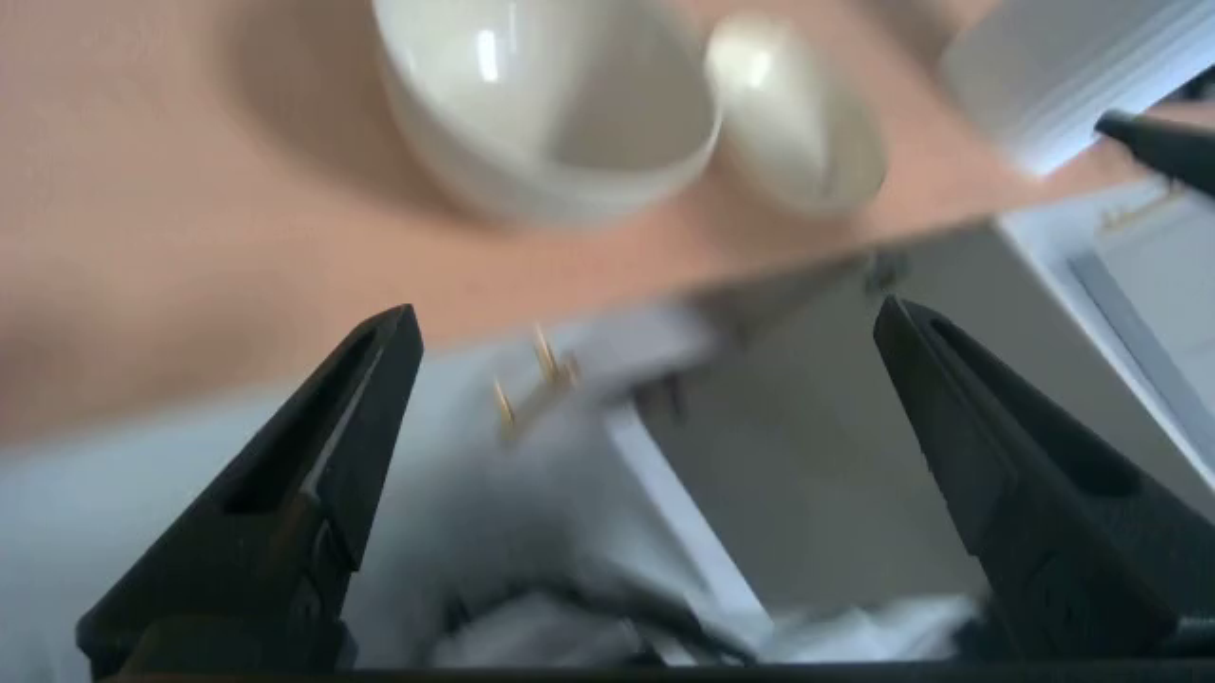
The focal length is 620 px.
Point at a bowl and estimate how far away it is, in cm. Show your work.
Pixel: (803, 145)
Opposite edges: (712, 39), (861, 204)
Span in the image = sqrt((861 - 712)^2 + (204 - 39)^2) = 222 px
True span: about 13.6 cm
Depth = focal length * true span / span in the image = 620 * 13.6 / 222 = 38.0 cm
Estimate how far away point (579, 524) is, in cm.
105.9
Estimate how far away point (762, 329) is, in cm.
64.8
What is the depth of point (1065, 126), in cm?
43.8
